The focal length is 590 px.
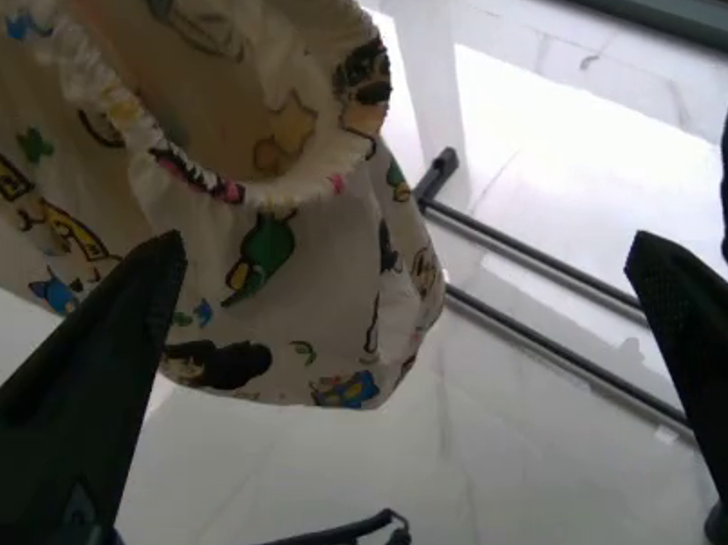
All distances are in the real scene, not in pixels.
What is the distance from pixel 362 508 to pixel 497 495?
0.729 feet

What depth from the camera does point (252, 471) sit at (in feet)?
3.299

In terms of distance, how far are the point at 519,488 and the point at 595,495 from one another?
0.386ft

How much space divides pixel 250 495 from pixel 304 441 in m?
0.126

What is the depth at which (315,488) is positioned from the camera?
98.3 cm

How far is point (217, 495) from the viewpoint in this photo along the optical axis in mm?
995

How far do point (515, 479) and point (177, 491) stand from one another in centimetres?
57.4

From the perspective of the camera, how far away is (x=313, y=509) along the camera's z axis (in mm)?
969

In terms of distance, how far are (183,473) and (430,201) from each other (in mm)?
725

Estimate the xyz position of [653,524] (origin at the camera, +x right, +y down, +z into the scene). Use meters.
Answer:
(0.446, 0.389, 0.900)

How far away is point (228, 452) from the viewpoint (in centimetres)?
102.6

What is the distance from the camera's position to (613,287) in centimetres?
109.5

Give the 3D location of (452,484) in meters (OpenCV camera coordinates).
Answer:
(0.148, 0.352, 0.972)

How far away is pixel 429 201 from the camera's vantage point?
1.255 meters

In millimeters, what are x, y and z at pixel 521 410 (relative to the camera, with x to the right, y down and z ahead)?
(274, 241, 1020)

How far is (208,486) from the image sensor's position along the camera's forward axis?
39.57 inches

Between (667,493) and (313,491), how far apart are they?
0.566 m

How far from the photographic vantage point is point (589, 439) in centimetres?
97.9
